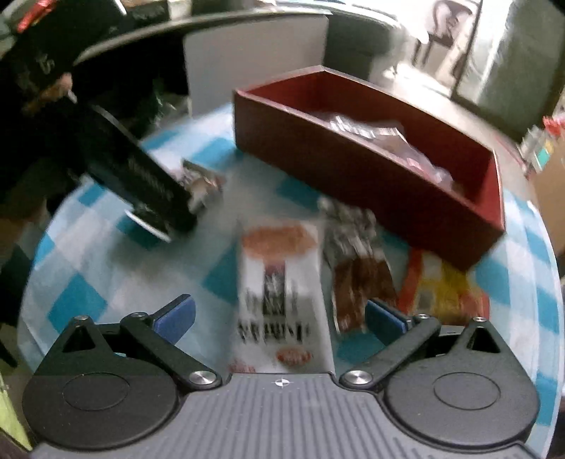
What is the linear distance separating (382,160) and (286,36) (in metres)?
0.56

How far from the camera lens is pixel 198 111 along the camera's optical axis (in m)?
0.47

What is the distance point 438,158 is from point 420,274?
0.711 ft

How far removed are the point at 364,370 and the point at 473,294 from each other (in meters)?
0.21

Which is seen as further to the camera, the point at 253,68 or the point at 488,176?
the point at 253,68

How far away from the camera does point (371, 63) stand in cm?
79.7

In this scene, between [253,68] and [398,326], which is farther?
[253,68]

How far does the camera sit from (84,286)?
0.18 metres

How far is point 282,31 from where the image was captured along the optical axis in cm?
51.0

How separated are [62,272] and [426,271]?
1.117 ft

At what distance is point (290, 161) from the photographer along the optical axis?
0.942ft

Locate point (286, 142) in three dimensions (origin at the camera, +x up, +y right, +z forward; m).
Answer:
(0.106, 0.004, 0.273)

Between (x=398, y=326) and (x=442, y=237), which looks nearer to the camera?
(x=398, y=326)

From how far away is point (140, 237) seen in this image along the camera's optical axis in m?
0.21

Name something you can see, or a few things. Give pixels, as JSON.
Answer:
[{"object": "white cookie packet", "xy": [279, 282]}]

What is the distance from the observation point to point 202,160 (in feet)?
0.91

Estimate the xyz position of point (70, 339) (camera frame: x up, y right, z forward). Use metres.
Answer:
(-0.032, -0.070, 0.061)

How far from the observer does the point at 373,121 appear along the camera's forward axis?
0.36m
